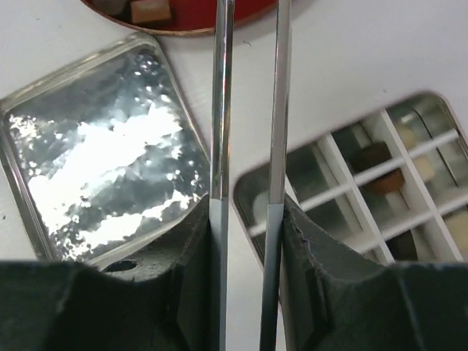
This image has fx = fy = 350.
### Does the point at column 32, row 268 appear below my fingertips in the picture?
yes

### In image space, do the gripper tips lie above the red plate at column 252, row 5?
no

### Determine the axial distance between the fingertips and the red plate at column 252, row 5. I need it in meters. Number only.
0.244

